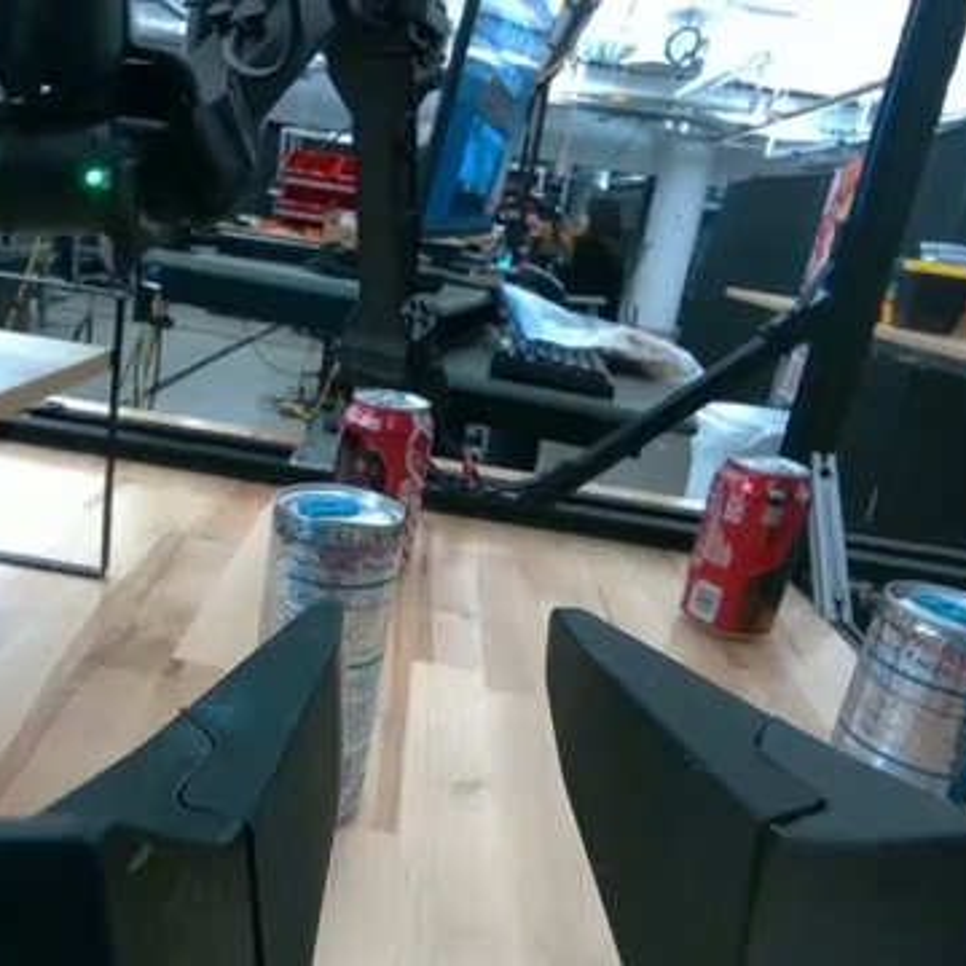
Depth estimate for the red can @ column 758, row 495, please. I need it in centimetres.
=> 57.3 cm
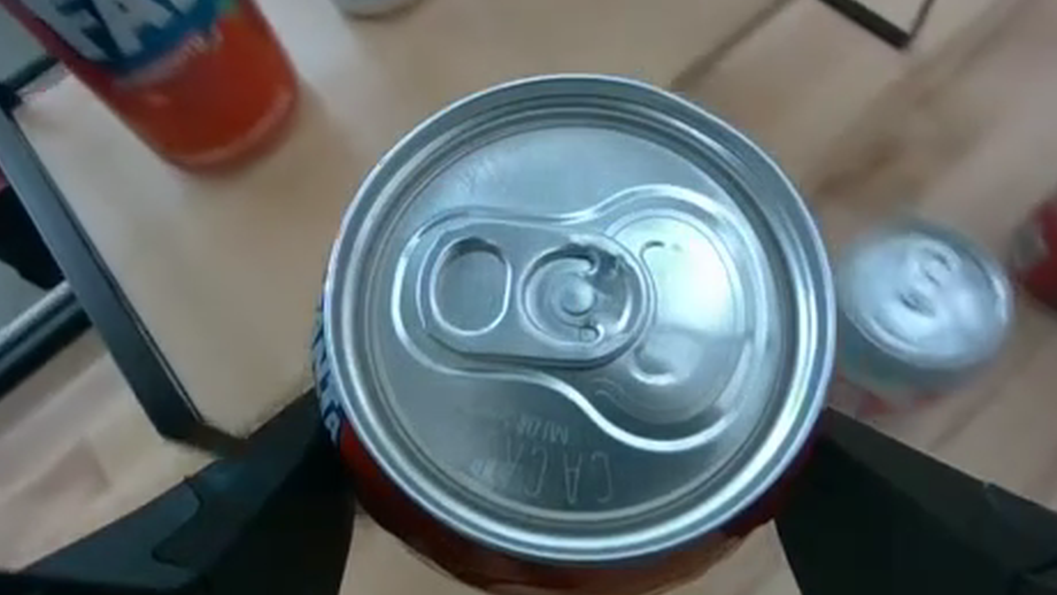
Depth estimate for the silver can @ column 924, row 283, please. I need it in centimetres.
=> 25.4 cm
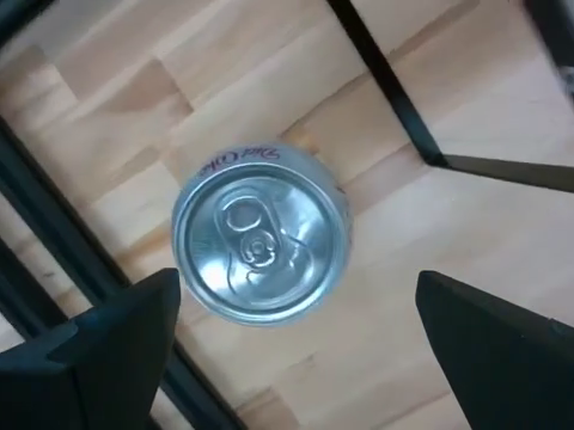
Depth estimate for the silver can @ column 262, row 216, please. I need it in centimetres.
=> 12.1 cm
